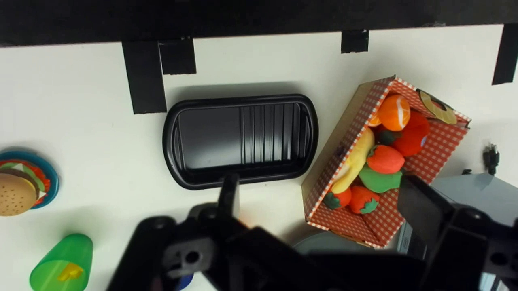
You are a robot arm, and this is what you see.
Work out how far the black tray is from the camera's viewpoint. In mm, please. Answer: 512 millimetres.
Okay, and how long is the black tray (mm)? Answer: 258 millimetres.
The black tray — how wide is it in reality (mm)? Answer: 150 millimetres.
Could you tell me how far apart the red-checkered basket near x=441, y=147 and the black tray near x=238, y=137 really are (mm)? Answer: 347 millimetres.
